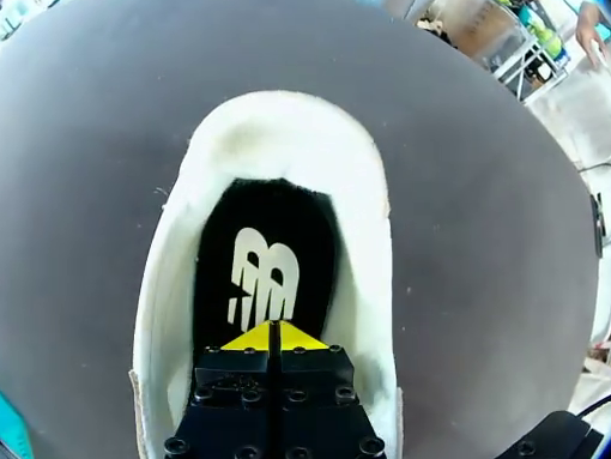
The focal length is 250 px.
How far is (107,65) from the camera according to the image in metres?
0.161

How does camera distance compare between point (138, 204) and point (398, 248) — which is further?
point (398, 248)

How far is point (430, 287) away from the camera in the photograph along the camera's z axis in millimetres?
175

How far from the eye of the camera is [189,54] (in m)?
0.178

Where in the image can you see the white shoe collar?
(290, 131)

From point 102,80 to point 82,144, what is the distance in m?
0.078

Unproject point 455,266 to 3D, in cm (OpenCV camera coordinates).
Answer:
(12.6, 3.1, 18.3)

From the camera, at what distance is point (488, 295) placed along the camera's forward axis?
0.610 ft

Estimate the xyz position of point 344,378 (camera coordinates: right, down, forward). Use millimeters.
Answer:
(14, 48, 72)

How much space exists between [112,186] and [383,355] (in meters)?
0.199

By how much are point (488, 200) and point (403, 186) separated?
11.0 centimetres

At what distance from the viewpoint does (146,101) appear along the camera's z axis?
0.163m

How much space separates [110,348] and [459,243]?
283 millimetres

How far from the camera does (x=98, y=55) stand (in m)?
0.161

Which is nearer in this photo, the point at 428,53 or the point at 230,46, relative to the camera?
the point at 230,46

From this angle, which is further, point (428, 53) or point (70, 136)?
point (428, 53)

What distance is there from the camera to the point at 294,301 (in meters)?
0.116

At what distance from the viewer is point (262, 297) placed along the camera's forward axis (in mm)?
115

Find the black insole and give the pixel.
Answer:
[260, 261]
